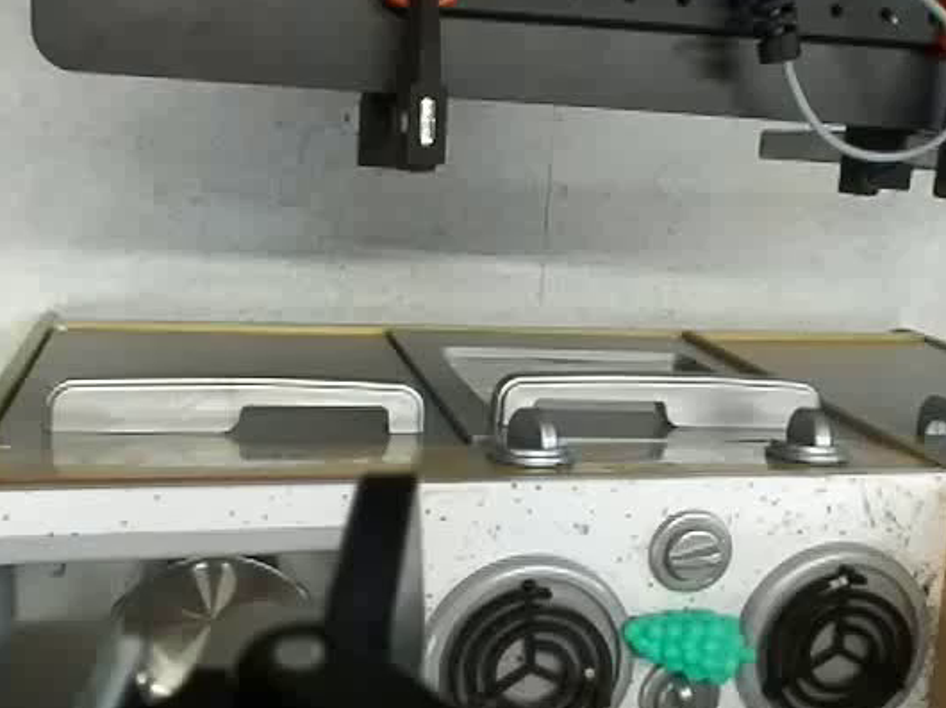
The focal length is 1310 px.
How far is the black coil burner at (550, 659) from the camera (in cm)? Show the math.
True size ≈ 10.6 cm
Edges: (454, 629), (614, 679)
Size in pixels = √((614 - 454)² + (679 - 629)²) = 168 px
Distance from the camera = focal length × true size / size in pixels = 1310 × 10.6 / 168 = 82.7 cm
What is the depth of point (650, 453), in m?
0.88
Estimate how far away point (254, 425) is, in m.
0.90
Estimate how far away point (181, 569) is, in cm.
78.1
